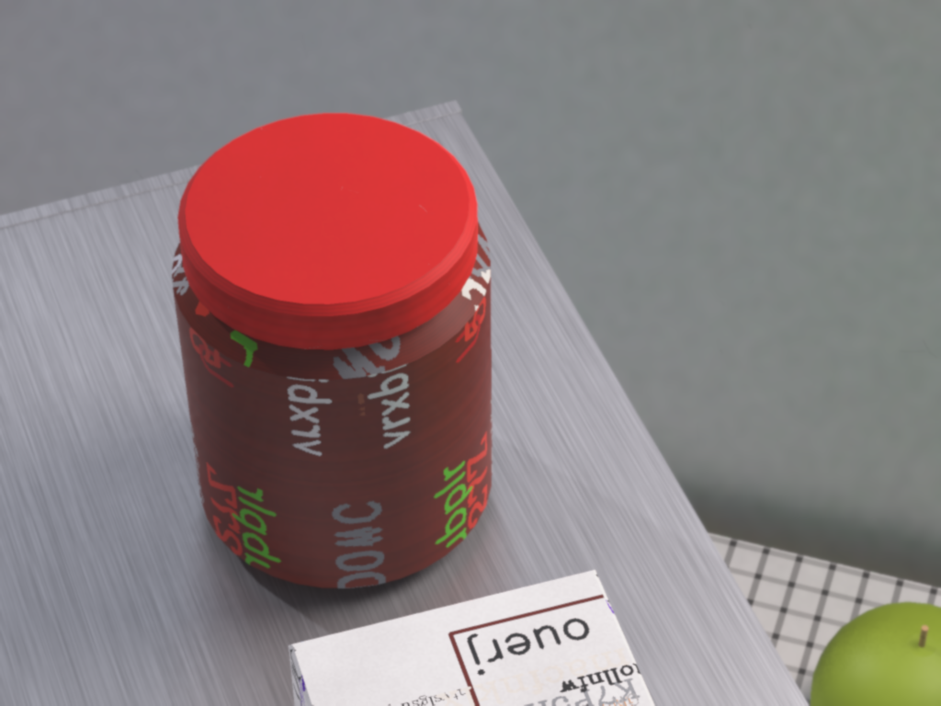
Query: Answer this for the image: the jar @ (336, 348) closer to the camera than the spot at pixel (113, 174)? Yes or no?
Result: Yes
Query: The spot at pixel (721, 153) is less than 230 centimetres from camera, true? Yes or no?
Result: Yes
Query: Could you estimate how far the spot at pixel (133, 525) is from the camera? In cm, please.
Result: 67.1 centimetres
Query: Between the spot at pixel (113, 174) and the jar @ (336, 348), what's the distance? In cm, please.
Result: 49.1 centimetres
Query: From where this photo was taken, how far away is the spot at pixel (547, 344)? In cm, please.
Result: 71.7 centimetres
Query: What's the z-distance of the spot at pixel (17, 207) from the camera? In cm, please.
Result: 109.4 centimetres
